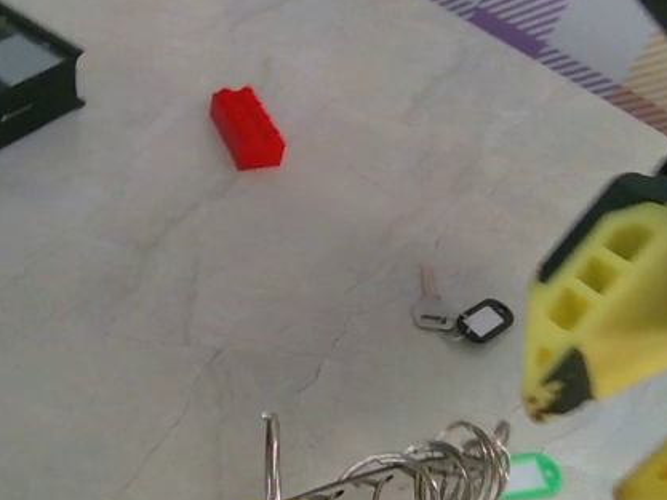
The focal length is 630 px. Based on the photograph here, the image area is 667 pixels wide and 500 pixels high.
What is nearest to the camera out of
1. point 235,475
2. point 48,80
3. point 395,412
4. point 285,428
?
point 235,475

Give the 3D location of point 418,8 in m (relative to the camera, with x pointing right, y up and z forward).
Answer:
(0.084, 0.243, 0.666)

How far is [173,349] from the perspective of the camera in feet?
1.044

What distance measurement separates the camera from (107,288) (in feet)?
1.092

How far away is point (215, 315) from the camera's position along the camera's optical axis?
1.116ft

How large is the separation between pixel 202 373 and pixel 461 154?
0.289 metres

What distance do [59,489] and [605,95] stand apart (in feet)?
2.160

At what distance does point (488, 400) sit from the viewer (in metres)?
0.350

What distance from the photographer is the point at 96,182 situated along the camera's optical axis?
1.261ft

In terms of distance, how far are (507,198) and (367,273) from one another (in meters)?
0.150

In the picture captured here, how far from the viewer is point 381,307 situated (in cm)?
37.6

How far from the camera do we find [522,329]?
0.394m

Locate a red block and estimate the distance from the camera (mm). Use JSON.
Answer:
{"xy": [247, 126], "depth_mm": 426}

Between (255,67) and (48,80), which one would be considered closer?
(48,80)

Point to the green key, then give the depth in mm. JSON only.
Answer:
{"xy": [533, 476], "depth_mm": 322}

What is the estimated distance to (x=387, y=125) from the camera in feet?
1.669

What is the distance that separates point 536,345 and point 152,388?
0.193 m

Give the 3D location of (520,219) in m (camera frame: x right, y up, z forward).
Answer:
(0.133, 0.021, 0.470)

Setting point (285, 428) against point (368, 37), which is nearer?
point (285, 428)
